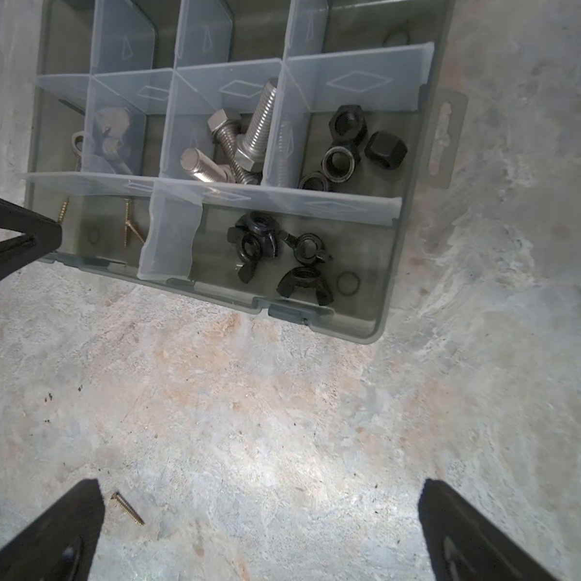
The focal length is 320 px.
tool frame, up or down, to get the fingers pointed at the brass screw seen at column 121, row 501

down

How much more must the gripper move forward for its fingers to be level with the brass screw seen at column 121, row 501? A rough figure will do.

14 centimeters

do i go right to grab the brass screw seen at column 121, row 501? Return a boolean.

false

